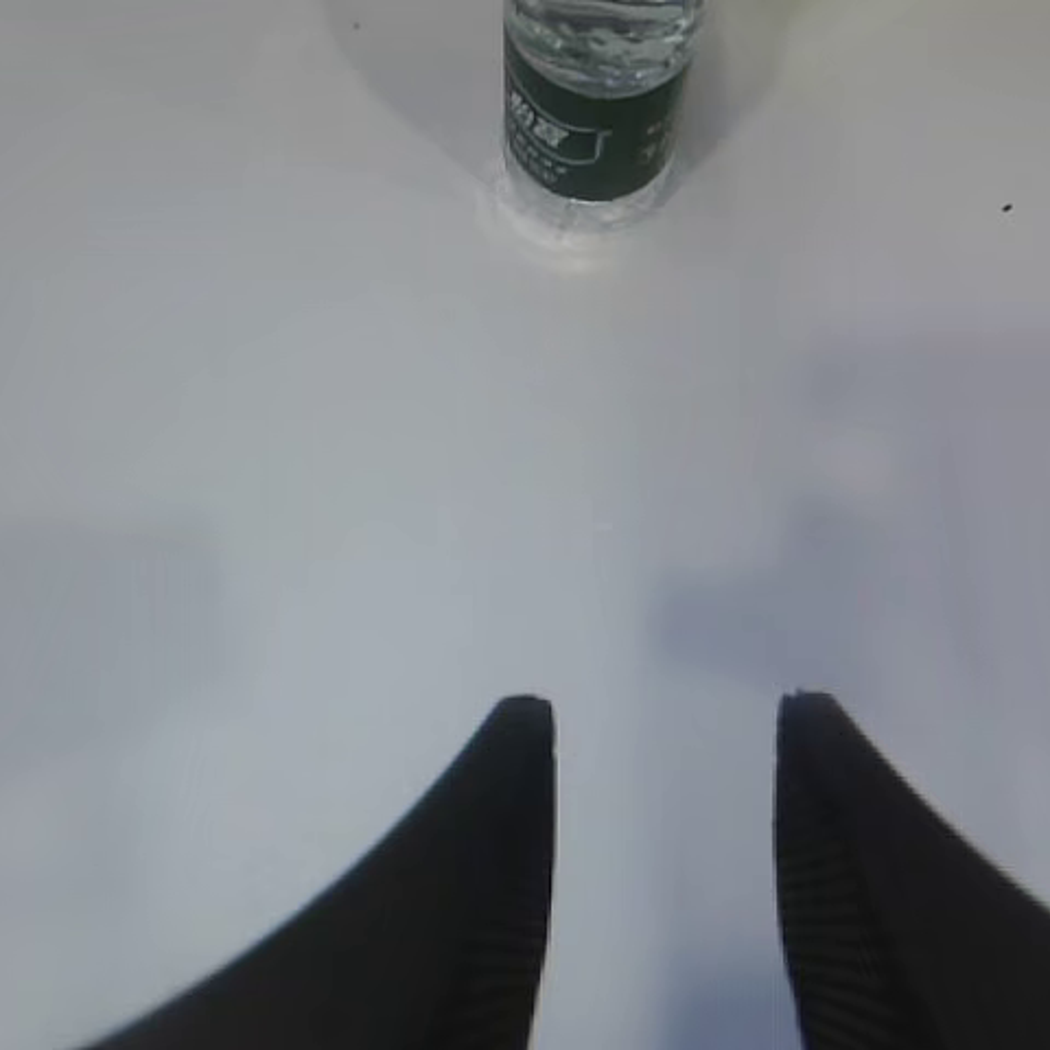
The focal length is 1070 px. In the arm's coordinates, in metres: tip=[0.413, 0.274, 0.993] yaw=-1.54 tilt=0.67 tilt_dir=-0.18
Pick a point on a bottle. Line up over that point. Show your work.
Bottle: pixel (596, 66)
Where the gripper would land: (537, 792)
Offset right in the image ≈ 0.003 m
Offset up in the image ≈ 0.195 m
Image right, in the arm's axes = (cos(yaw), sin(yaw)) = (cos(-1.54), sin(-1.54)) = (0.031, -1.000)
Image up, in the arm's axes = (-sin(yaw), cos(yaw)) = (1.000, 0.031)
Move = offset right × image right + offset up × image up = 0.003 × (0.031, -1.000) + 0.195 × (1.000, 0.031) = (0.195, 0.003) m
New position = tip + move = (0.413, 0.274) + (0.195, 0.003) = (0.608, 0.277) m
Distance to move = √(0.195² + 0.003²) = 0.195 m
Lined up before the move (within 0.02 m)? 0.195 ≥ 0.02, so no
